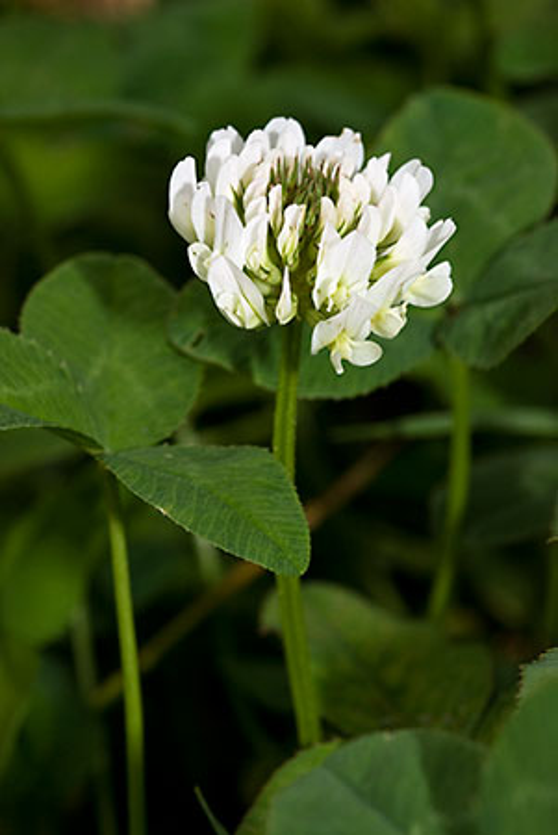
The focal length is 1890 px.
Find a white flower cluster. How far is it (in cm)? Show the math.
Position in the image: (310, 236)
Edge pixels: (173, 177), (447, 292)
Apparent size = √((447 - 173)² + (292 - 177)²) = 297 px
Physical size ≈ 2.0 cm
Distance from the camera = focal length · physical size / apparent size = 1890 · 2.0 / 297 = 12.7 cm
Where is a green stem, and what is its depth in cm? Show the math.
Position in the image: (291, 583)
Edge pixels: (284, 331), (303, 746)
Apparent size = √((303 - 284)² + (746 - 331)²) = 415 px
Physical size ≈ 2.9 cm
Distance from the camera = focal length · physical size / apparent size = 1890 · 2.9 / 415 = 13.2 cm
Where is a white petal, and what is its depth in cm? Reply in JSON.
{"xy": [182, 197], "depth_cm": 12.8}
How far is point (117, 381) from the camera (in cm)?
14.7
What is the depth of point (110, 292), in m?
0.15
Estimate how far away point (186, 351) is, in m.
0.14
